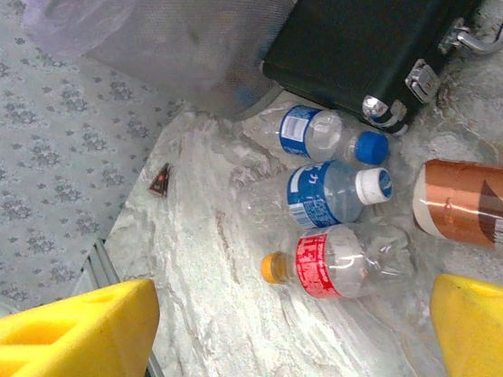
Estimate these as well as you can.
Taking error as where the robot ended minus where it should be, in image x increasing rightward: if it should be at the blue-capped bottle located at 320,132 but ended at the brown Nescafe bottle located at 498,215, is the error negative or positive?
positive
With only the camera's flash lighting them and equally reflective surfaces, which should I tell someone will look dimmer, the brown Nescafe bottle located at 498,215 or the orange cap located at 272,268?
the orange cap
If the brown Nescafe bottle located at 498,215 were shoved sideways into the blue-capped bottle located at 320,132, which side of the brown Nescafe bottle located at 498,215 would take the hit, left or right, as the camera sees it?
left
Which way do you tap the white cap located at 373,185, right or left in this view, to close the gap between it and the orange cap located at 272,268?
left
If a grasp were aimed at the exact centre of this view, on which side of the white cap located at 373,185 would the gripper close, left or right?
left
